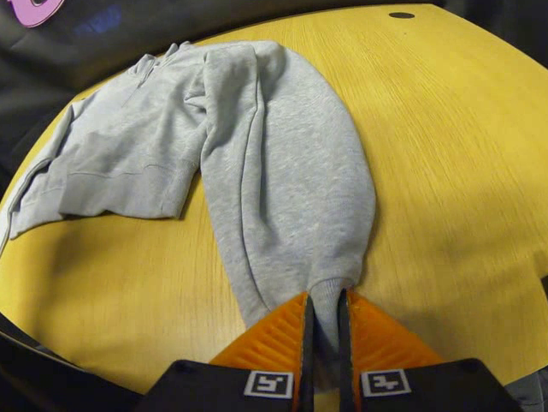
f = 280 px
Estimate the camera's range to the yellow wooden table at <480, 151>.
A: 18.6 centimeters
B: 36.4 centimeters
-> A
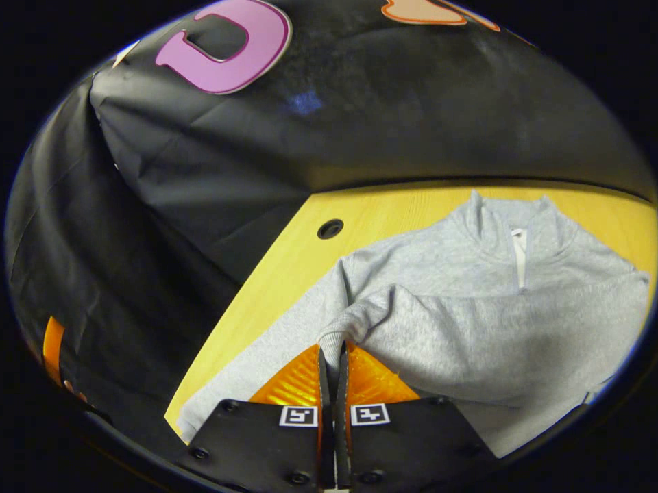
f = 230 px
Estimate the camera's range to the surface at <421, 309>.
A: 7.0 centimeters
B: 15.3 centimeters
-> B
